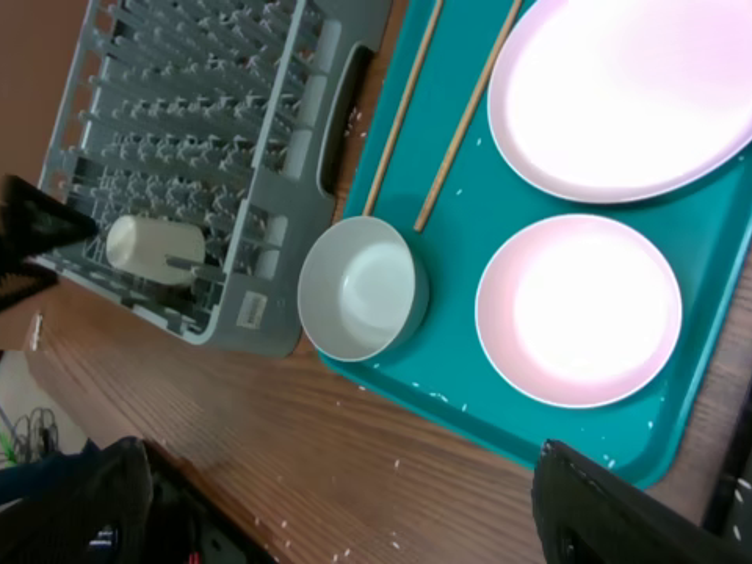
- The pale pink-white plate at column 578, row 298: how far in front of the fingers, along the direction the hand points?
Options: 23 centimetres | 47 centimetres | 96 centimetres | 11 centimetres
- 23 centimetres
- Exercise: find the lateral displacement from the fingertips to the pale pink-white plate at column 578, row 298.
Options: left 16 centimetres | right 16 centimetres
- right 16 centimetres
